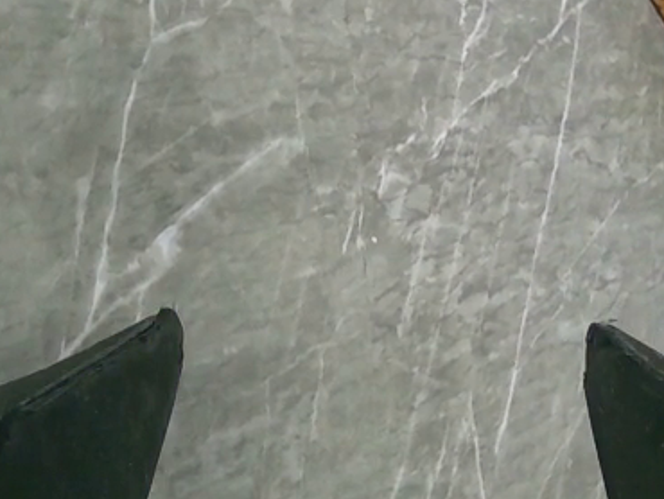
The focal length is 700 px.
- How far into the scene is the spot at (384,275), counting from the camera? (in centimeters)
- Approx. 40.8 centimeters
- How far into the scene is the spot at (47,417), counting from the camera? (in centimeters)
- Approx. 10.0 centimeters
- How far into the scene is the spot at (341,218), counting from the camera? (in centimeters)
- Approx. 39.1 centimeters
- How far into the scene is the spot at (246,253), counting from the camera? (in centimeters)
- Approx. 35.9 centimeters
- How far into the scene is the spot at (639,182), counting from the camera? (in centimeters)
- Approx. 55.6 centimeters
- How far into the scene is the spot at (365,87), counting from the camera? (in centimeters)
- Approx. 40.0 centimeters
